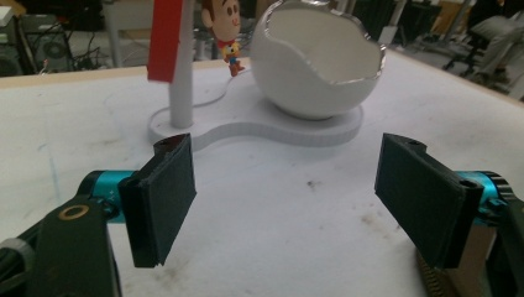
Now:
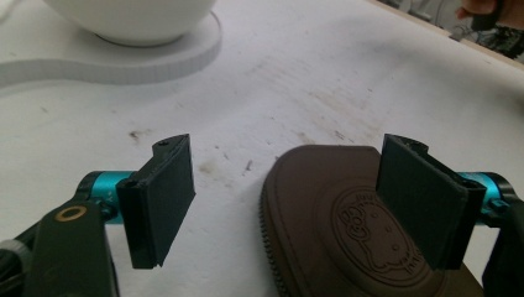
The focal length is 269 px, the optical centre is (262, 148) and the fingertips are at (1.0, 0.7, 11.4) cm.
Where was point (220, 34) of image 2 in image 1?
[361, 114]
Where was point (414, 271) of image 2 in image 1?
out of view
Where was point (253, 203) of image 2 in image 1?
[409, 256]
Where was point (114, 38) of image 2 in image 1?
[291, 112]
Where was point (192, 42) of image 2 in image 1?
[342, 120]
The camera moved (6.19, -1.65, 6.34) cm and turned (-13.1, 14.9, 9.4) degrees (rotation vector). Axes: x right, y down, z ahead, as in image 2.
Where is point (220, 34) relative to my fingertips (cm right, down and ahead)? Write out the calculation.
Match in image 1: (361, 114)
Lens distortion: small
With the camera's turn undone = (361, 114) rotated by (13.1, -14.9, -9.4) degrees = (279, 42)
Parallax in x = 279 − 220 = 59 px
Pixels from centre = 279 − 262 = 17 px
Depth = (focal length × move right − pixels from centre × move ahead) / parallax = (269 × 6.19 − 17 × 6.34) / 59 = (1665.11 − 107.78) / 59 = 1557.33 / 59 = 26.4 cm
Right of the camera = (x − centre x) × depth / focal length = (220 − 262) × 26.4 / 269 = -4.1 cm
Down from the camera = (y − centre y) × depth / focal length = (34 − 148) × 26.4 / 269 = -11.2 cm
Offset = (right, down, depth) − fingertips = (-4.1, -11.2, 26.4) − (1.0, 0.7, 11.4) = (-5.1, -11.9, 15.0) cm
Would closing now pinch that exact spot? no
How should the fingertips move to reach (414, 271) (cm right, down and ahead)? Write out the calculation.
Match in image 1: out of view, so can't triangulate
Depth by eye ≈ 12.4 cm
Right of the camera = (x − centre x) × depth / focal length = (414 − 262) × 12.4 / 269 = 7.0 cm
Down from the camera = (y − centre y) × depth / focal length = (271 − 148) × 12.4 / 269 = 5.7 cm
Offset = (right, down, depth) − fingertips = (7.0, 5.7, 12.4) − (1.0, 0.7, 11.4) = (6.0, 5.0, 1.0) cm
Would closing now pinch that exact spot? no
